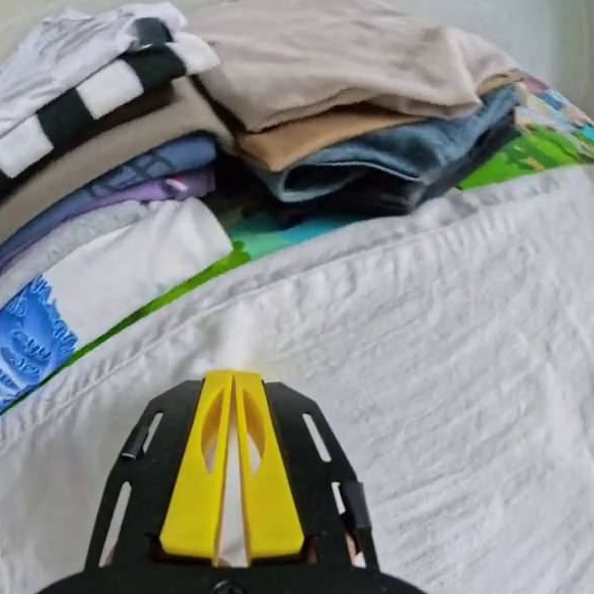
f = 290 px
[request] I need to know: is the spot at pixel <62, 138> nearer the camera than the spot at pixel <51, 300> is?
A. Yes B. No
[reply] A
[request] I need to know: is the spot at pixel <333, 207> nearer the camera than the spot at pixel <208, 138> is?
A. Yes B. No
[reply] B
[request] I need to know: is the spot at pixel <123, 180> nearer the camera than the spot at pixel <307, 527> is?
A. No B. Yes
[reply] A
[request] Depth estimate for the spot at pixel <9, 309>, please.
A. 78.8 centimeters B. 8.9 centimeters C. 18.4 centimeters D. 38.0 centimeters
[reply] C
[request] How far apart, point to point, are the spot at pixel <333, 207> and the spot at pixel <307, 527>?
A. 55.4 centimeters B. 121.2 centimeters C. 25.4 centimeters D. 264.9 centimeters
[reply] C
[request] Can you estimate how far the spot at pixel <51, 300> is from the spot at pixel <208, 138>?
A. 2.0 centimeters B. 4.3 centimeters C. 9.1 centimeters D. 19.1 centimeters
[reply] D
